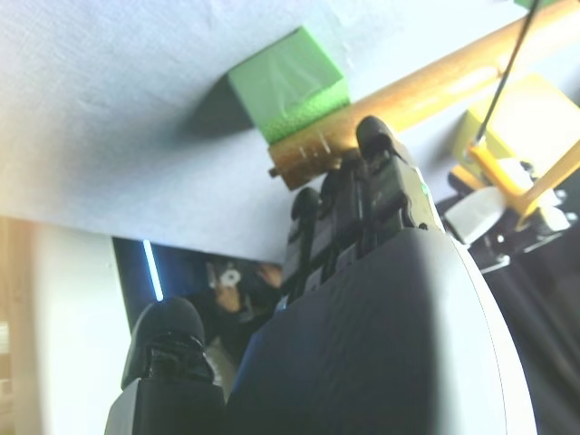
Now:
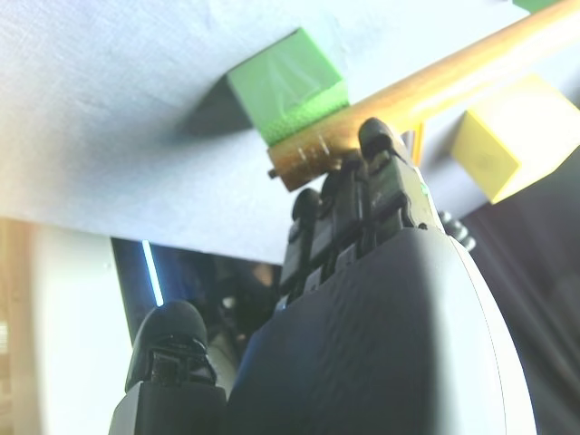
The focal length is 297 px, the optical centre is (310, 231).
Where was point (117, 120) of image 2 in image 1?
[118, 120]
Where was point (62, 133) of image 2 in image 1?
[63, 132]
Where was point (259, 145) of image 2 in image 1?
[260, 144]
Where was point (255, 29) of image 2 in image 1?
[256, 28]
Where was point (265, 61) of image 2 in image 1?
[267, 60]
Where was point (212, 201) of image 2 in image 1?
[213, 201]
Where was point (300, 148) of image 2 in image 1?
[301, 146]
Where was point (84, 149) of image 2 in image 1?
[86, 148]
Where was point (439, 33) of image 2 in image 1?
[439, 32]
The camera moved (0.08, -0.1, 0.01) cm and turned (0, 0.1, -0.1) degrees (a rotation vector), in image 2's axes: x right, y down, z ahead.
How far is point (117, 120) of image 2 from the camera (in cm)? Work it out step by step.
Match in image 1: (118, 120)
Lens distortion: small
Without the rotation = (118, 120) rotated by (0, -0.1, 0.1) degrees = (117, 120)
Parallax in x = 117 - 117 = 0 px, too small to triangulate
Estimated depth: about 21.8 cm
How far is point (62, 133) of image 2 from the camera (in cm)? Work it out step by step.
Match in image 1: (63, 132)
Lens distortion: small
Without the rotation = (63, 132) rotated by (0, -0.1, 0.1) degrees = (62, 131)
Parallax in y = 131 - 133 = -2 px, too small to triangulate
Estimated depth: about 20.6 cm
